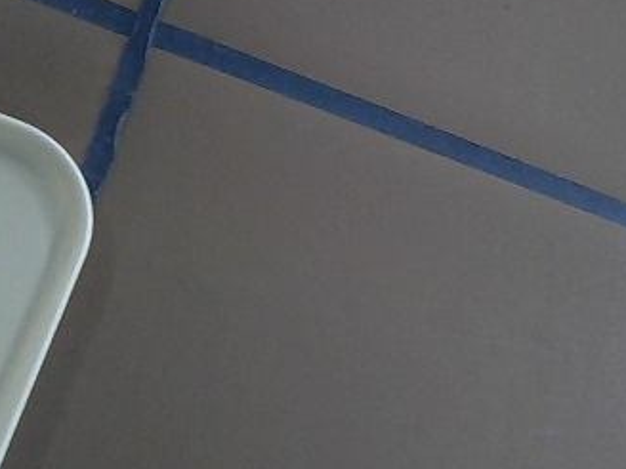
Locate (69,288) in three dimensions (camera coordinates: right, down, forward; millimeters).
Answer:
(-81, 18, 299)

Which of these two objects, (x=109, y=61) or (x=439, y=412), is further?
(x=439, y=412)

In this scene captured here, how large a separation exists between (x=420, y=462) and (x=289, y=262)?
0.305ft

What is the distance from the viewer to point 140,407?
311mm

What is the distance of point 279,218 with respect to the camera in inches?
12.99

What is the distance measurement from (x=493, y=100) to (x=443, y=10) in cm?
4.1

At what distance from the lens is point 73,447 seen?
0.30 m

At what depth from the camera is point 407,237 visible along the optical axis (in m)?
0.34

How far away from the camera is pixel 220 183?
0.32 m

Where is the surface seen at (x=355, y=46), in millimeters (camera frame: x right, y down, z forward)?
(17, -73, 343)

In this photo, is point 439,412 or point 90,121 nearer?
point 90,121

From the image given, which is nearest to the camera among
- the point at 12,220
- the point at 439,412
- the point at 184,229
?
the point at 12,220

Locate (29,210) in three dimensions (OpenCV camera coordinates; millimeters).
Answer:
(-94, -8, 300)

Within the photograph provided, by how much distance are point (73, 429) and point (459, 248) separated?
6.24 inches

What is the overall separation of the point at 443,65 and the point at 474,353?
11.6cm

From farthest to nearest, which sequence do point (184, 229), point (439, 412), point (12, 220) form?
1. point (439, 412)
2. point (184, 229)
3. point (12, 220)

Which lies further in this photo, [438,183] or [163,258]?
[438,183]

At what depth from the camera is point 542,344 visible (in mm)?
360

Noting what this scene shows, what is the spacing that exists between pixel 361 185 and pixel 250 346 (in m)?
0.07

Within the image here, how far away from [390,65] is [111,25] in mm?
106

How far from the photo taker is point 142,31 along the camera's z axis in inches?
12.55

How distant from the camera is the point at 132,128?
1.036ft

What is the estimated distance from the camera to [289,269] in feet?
1.08
